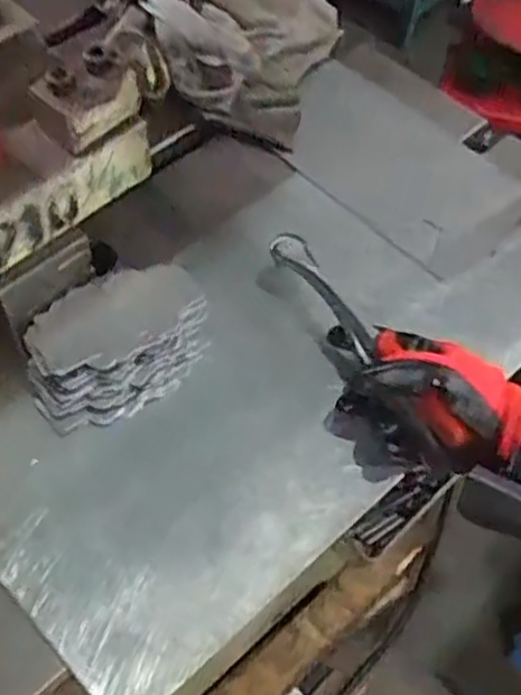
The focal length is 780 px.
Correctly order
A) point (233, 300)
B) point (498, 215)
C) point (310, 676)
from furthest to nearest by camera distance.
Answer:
1. point (310, 676)
2. point (498, 215)
3. point (233, 300)

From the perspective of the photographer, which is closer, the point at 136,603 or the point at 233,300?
the point at 136,603

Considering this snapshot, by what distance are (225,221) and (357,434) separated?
23.1cm

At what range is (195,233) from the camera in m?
0.677

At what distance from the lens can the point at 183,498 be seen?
1.784ft

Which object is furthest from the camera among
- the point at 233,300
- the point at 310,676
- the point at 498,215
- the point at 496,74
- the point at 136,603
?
the point at 310,676

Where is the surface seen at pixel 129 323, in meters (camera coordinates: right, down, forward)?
(-0.097, -0.017, 0.576)

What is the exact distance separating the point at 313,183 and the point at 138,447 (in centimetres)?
29.2

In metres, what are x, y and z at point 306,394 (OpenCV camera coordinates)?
(0.034, 0.036, 0.588)

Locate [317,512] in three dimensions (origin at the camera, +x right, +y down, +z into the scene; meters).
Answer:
(0.039, 0.113, 0.524)

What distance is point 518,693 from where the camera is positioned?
1389mm

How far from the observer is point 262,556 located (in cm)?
51.3

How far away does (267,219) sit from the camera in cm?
67.5

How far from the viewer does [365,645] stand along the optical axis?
1294 mm

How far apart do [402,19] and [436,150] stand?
2001 millimetres

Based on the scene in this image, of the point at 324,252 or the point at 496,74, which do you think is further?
the point at 496,74

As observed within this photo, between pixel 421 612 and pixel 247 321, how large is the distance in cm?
114.0

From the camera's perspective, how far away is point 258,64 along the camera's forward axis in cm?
72.8

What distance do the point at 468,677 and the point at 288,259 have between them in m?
1.113

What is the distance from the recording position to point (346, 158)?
0.740 metres

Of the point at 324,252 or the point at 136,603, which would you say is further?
the point at 324,252

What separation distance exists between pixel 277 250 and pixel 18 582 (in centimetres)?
31.1

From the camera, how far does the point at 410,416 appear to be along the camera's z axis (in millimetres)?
520
